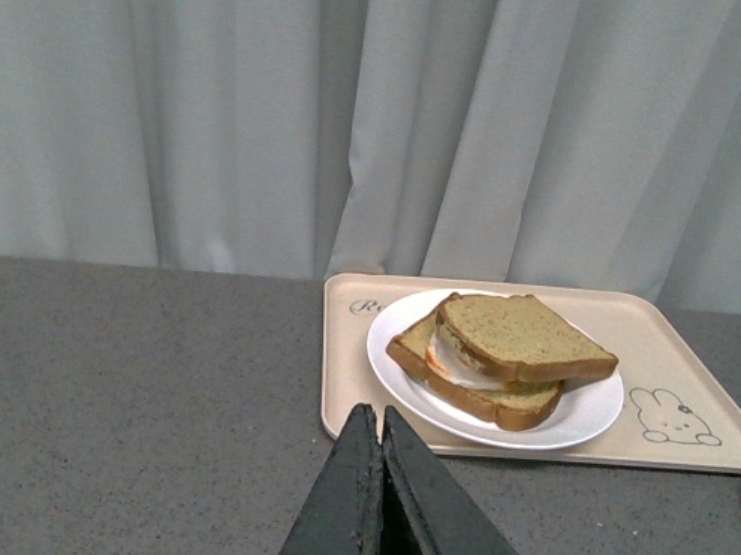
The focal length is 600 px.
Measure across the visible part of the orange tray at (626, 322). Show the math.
Physical size ≈ 38.1 cm
Edge pixels: (323, 359), (719, 384)
Size in pixels = √((719 - 323)² + (384 - 359)²) = 397 px
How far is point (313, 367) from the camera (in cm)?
55.8
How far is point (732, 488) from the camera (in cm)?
46.7
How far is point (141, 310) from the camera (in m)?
0.618
